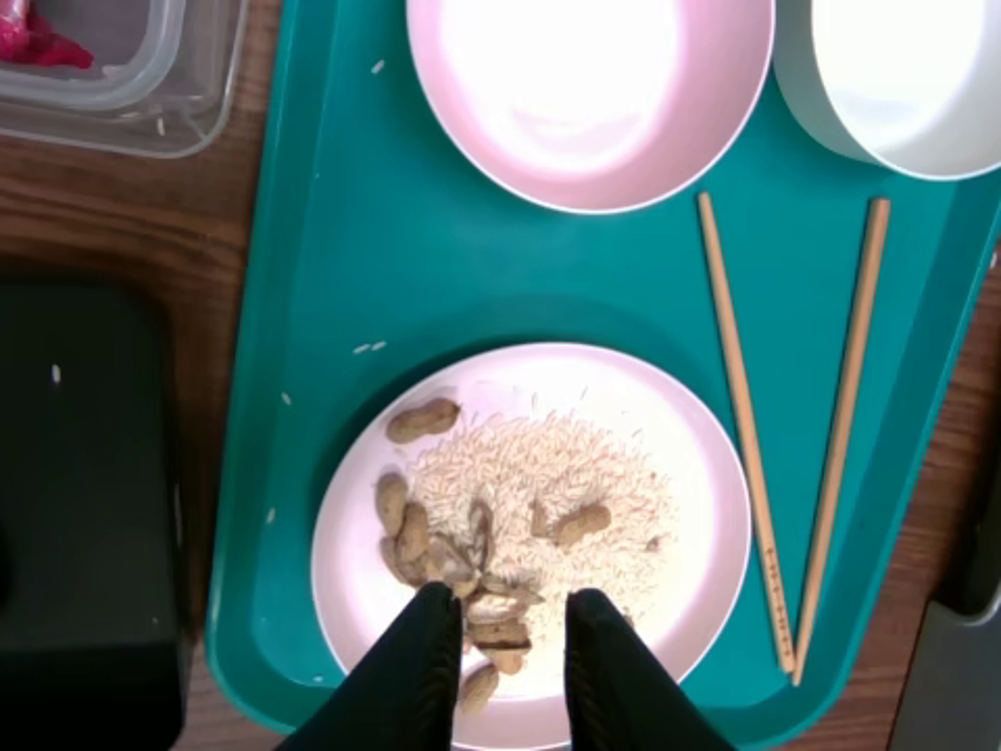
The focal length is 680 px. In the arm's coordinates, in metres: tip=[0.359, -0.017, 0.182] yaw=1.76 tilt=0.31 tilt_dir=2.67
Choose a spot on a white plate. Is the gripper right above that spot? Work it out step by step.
White plate: pixel (539, 378)
Going straight down, the gripper lands at: (423, 364)
Gap right in the image: about 0.047 m
Gap up in the image: about -0.006 m
Image right, in the arm's axes = (cos(yaw), sin(yaw)) = (cos(1.76), sin(1.76)) = (-0.188, 0.982)
Image up, in the arm's axes = (-sin(yaw), cos(yaw)) = (-0.982, -0.188)
Move = gap right * image right + gap up * image up = 0.047 * (-0.188, 0.982) + (-0.006) * (-0.982, -0.188) = (-0.003, 0.047) m
Target = tip + move = (0.359, -0.017) + (-0.003, 0.047) = (0.356, 0.030) m
Distance to move = sqrt((-0.003)^2 + 0.047^2) = 0.047 m
Lined up (within 0.02 m)? 0.047 >= 0.02, so no
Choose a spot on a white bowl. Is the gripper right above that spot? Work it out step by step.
White bowl: pixel (926, 84)
Going straight down, the gripper lands at: (423, 364)
Gap right in the image: about 0.209 m
Gap up in the image: about 0.116 m
Image right, in the arm's axes = (cos(yaw), sin(yaw)) = (cos(1.76), sin(1.76)) = (-0.188, 0.982)
Image up, in the arm's axes = (-sin(yaw), cos(yaw)) = (-0.982, -0.188)
Move = gap right * image right + gap up * image up = 0.209 * (-0.188, 0.982) + 0.116 * (-0.982, -0.188) = (-0.153, 0.183) m
Target = tip + move = (0.359, -0.017) + (-0.153, 0.183) = (0.206, 0.166) m
Distance to move = sqrt((-0.153)^2 + 0.183^2) = 0.239 m
Lined up (within 0.02 m)? 0.239 >= 0.02, so no
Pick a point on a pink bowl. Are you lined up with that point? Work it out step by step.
Pink bowl: pixel (593, 92)
Going straight down, the gripper lands at: (423, 364)
Gap right in the image: about 0.064 m
Gap up in the image: about 0.105 m
Image right, in the arm's axes = (cos(yaw), sin(yaw)) = (cos(1.76), sin(1.76)) = (-0.188, 0.982)
Image up, in the arm's axes = (-sin(yaw), cos(yaw)) = (-0.982, -0.188)
Move = gap right * image right + gap up * image up = 0.064 * (-0.188, 0.982) + 0.105 * (-0.982, -0.188) = (-0.115, 0.043) m
Target = tip + move = (0.359, -0.017) + (-0.115, 0.043) = (0.244, 0.026) m
Distance to move = sqrt((-0.115)^2 + 0.043^2) = 0.123 m
Lined up (within 0.02 m)? 0.123 >= 0.02, so no
